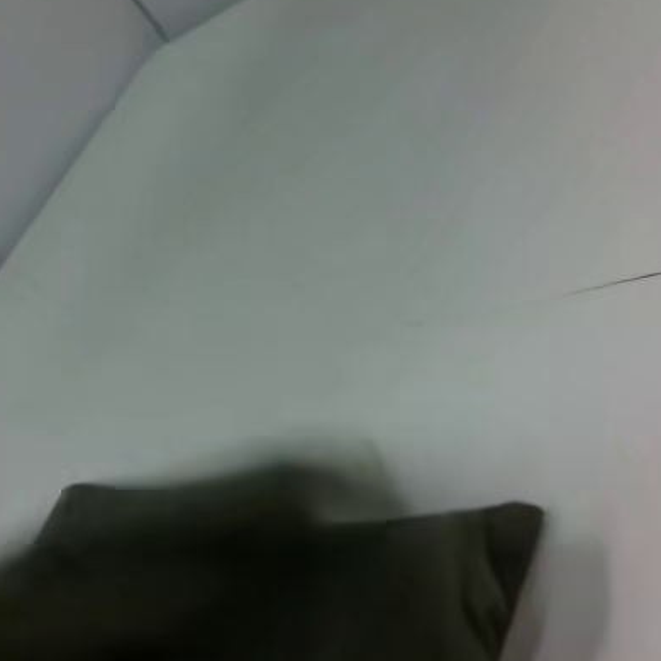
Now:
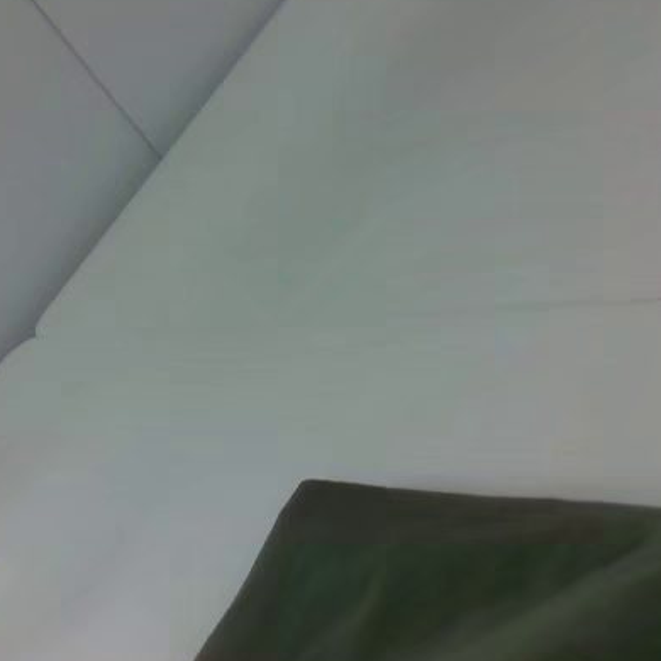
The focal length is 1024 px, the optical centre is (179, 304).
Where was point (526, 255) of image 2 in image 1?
[254, 318]
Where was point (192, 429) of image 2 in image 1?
[14, 487]
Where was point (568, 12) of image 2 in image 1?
[299, 126]
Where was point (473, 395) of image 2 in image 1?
[211, 428]
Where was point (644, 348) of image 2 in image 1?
[318, 377]
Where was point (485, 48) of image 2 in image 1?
[243, 156]
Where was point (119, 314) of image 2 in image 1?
out of view
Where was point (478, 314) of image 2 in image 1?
[220, 366]
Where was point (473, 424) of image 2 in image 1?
[209, 449]
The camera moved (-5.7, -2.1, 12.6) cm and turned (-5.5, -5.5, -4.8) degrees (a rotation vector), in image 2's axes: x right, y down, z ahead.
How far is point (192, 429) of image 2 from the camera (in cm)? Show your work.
Match in image 1: (14, 487)
Lens distortion: small
Corrected for the turn = (14, 487) rotated by (5.5, 5.5, 4.8) degrees = (105, 376)
Parallax in x = 105 − 192 = -87 px
Pixels from centre = 105 − 179 = -74 px
Depth = (focal length × move right − pixels from centre × move ahead) / parallax = (1024 × (-5.7) − (-74) × 12.6) / (-87) = (-5836.8 − (-932.4)) / (-87) = -4904.4 / (-87) = 56.4 cm
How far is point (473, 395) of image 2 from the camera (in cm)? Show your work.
Match in image 1: (211, 428)
Lens distortion: small
Corrected for the turn = (211, 428) rotated by (5.5, 5.5, 4.8) degrees = (303, 336)
Parallax in x = 303 − 473 = -170 px
Pixels from centre = 303 − 179 = 124 px
Depth = (focal length × move right − pixels from centre × move ahead) / parallax = (1024 × (-5.7) − 124 × 12.6) / (-170) = (-5836.8 − 1562.4) / (-170) = -7399.2 / (-170) = 43.5 cm
